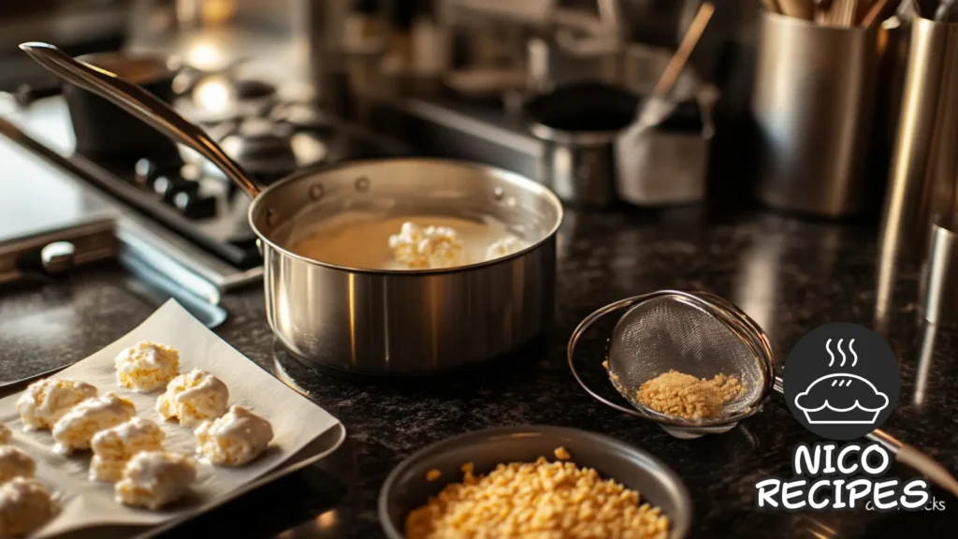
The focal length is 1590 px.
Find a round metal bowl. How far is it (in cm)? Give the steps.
Pixel: (530, 449)
Edge pixels: (387, 477), (674, 472)
Apparent size = √((674 - 387)² + (477 - 472)²) = 287 px
Actual size ≈ 14.9 cm
Distance from the camera = focal length · actual size / apparent size = 1590 · 14.9 / 287 = 82.5 cm
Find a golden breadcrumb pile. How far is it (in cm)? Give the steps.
Pixel: (535, 505)
Edge pixels: (409, 513), (668, 518)
Apparent size = √((668 - 409)² + (518 - 513)²) = 259 px
Actual size ≈ 13.1 cm
Distance from the camera = focal length · actual size / apparent size = 1590 · 13.1 / 259 = 80.4 cm
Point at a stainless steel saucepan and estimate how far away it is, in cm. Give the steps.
Pixel: (376, 297)
Edge pixels: (21, 47), (545, 327)
Apparent size = √((545 - 21)² + (327 - 47)²) = 594 px
Actual size ≈ 34.5 cm
Distance from the camera = focal length · actual size / apparent size = 1590 · 34.5 / 594 = 92.3 cm
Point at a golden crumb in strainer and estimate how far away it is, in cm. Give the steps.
Pixel: (689, 394)
Edge pixels: (635, 395), (741, 393)
Apparent size = √((741 - 635)² + (395 - 393)²) = 106 px
Actual size ≈ 5.9 cm
Distance from the camera = focal length · actual size / apparent size = 1590 · 5.9 / 106 = 88.5 cm
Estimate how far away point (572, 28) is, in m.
1.416
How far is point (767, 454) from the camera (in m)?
0.874
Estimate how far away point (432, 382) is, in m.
0.934
